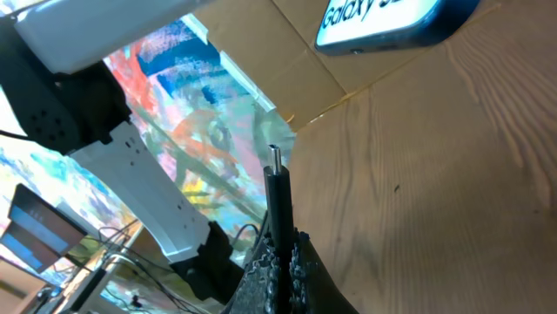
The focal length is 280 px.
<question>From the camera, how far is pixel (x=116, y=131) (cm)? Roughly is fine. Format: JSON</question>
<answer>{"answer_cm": 31}</answer>
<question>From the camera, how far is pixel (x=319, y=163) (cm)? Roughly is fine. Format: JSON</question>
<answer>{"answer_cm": 67}</answer>
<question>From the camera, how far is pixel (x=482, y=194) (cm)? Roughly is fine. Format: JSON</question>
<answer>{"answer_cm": 33}</answer>
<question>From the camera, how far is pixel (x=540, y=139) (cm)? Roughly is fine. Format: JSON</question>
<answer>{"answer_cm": 33}</answer>
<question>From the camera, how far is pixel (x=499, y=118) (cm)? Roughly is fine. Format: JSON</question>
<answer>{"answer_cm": 40}</answer>
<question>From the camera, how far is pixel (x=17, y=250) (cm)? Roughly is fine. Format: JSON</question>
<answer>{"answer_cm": 182}</answer>
